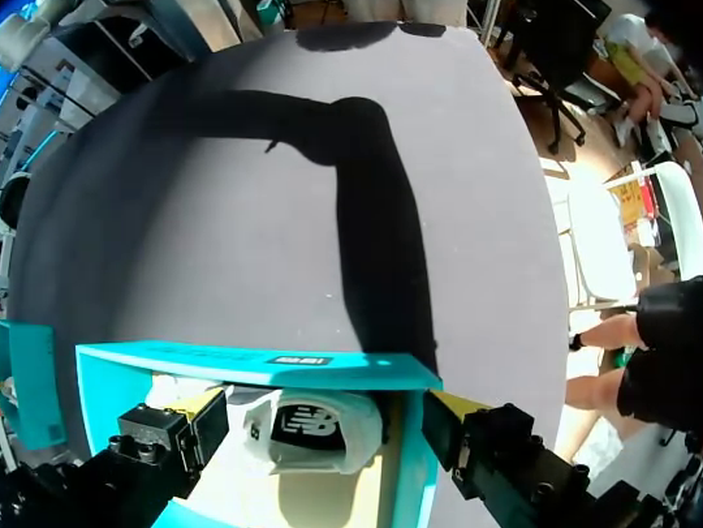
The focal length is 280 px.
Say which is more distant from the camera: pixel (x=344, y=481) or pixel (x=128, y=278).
pixel (x=128, y=278)
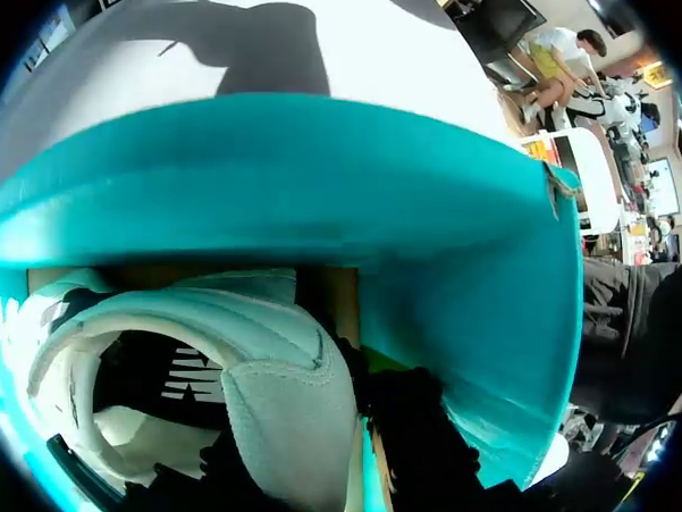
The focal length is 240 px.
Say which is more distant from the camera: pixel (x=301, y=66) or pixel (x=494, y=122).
pixel (x=494, y=122)
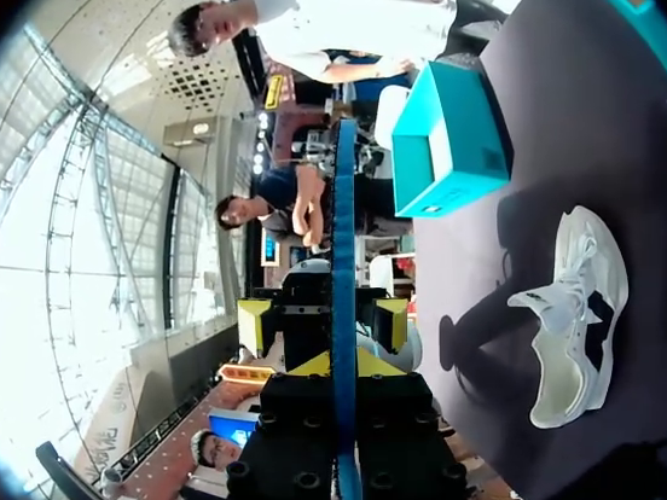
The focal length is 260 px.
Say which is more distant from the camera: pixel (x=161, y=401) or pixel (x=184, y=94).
pixel (x=184, y=94)
